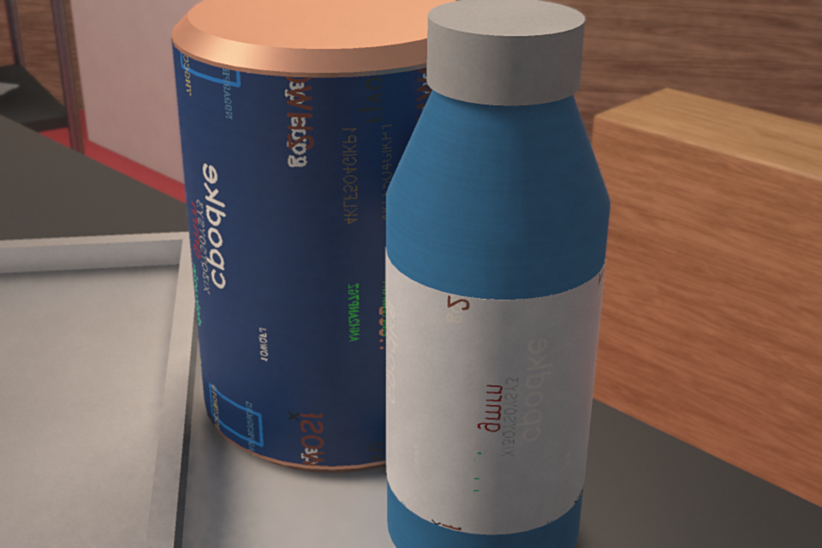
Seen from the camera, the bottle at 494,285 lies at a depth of 213 mm.
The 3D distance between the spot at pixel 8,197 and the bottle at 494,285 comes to 292 mm.
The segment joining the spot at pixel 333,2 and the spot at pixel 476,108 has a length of 80 mm.
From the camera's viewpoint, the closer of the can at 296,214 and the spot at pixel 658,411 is the can at 296,214.
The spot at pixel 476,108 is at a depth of 208 mm.
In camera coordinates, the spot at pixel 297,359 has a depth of 265 mm.
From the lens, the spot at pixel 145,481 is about 275 mm away.
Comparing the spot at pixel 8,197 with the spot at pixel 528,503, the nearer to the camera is the spot at pixel 528,503.
